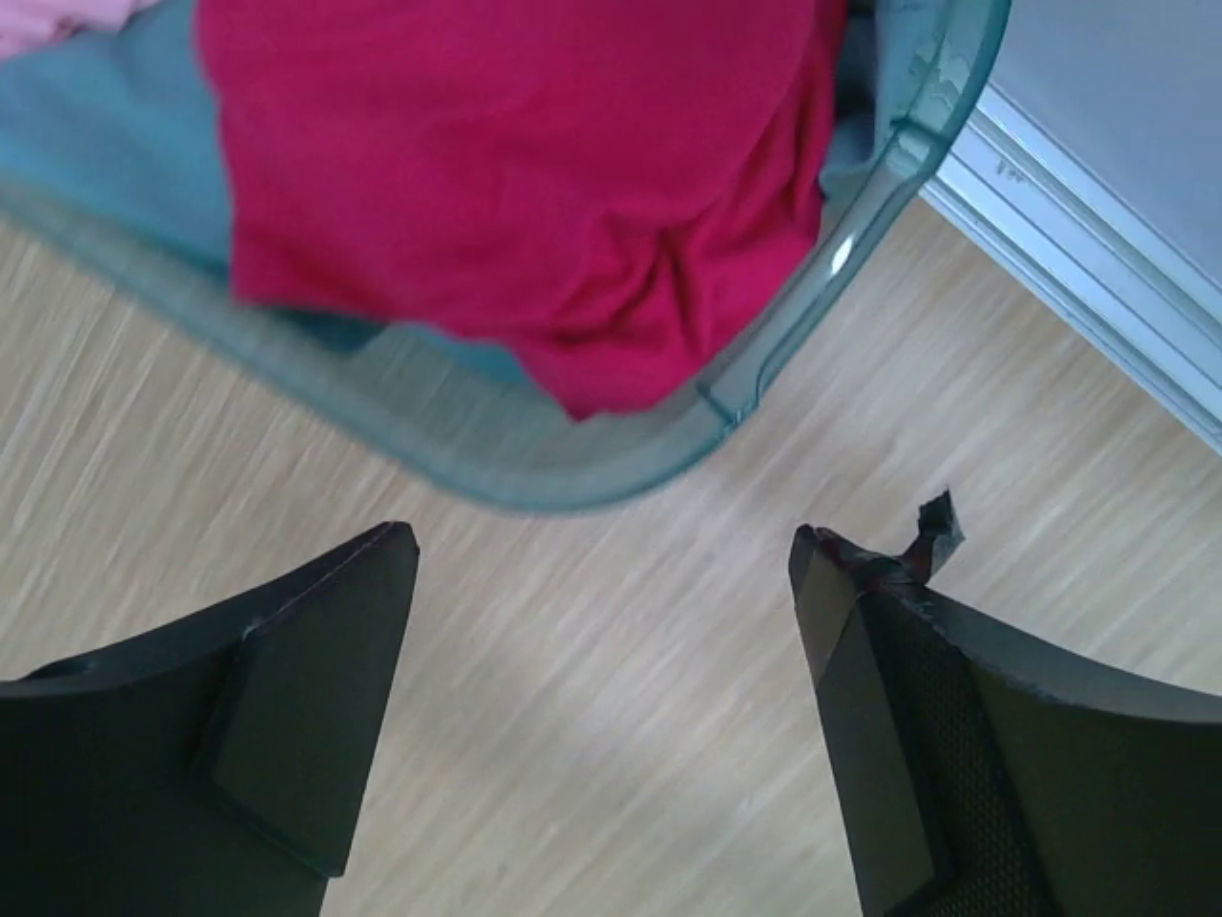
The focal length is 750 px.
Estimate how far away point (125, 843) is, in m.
0.067
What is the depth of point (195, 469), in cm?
34.1
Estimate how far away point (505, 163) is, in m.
0.204
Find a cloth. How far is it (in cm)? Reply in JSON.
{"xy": [575, 182], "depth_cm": 20.1}
